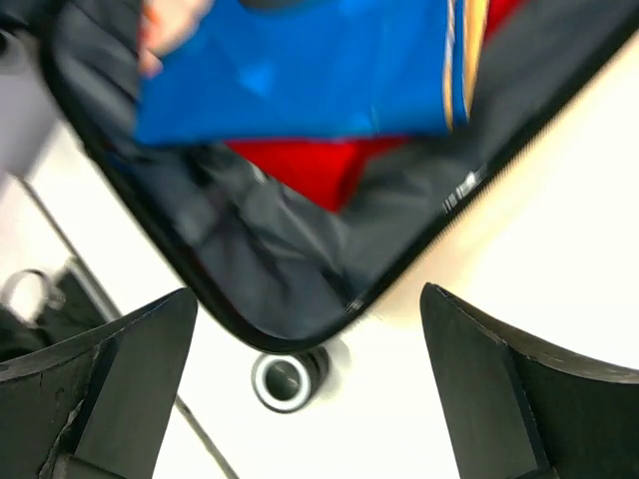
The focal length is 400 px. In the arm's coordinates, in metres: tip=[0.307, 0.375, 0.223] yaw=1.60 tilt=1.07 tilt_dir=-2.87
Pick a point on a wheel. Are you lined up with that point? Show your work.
Wheel: pixel (284, 378)
Where the gripper would land, going straight down: (368, 295)
Error right in the image ≈ -0.094 m
Error up in the image ≈ -0.062 m
Image right, in the arm's axes = (cos(yaw), sin(yaw)) = (cos(1.60), sin(1.60)) = (-0.029, 1.000)
Image up, in the arm's axes = (-sin(yaw), cos(yaw)) = (-1.000, -0.029)
Move = error right × image right + error up × image up = -0.094 × (-0.029, 1.000) + (-0.062) × (-1.000, -0.029) = (0.065, -0.092) m
Target = tip + move = (0.307, 0.375) + (0.065, -0.092) = (0.372, 0.283) m
Distance to move = √(0.065² + (-0.092)²) = 0.113 m
Lined up (within 0.02 m)? 0.113 ≥ 0.02, so no
